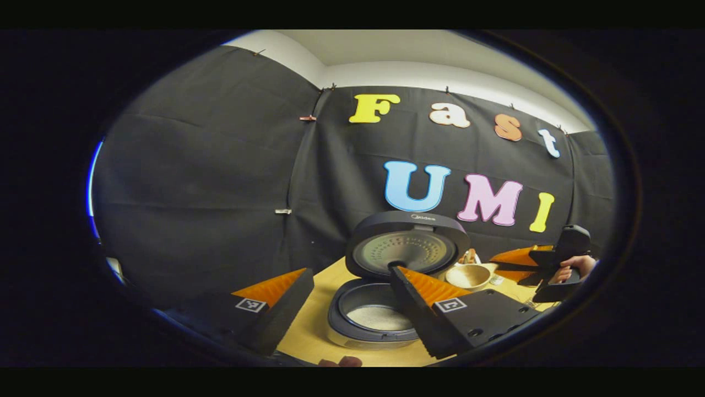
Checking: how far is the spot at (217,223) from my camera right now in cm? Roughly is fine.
About 70 centimetres
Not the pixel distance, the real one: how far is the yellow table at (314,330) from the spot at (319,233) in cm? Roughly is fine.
About 74 centimetres
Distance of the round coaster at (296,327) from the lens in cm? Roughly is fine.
Not in view
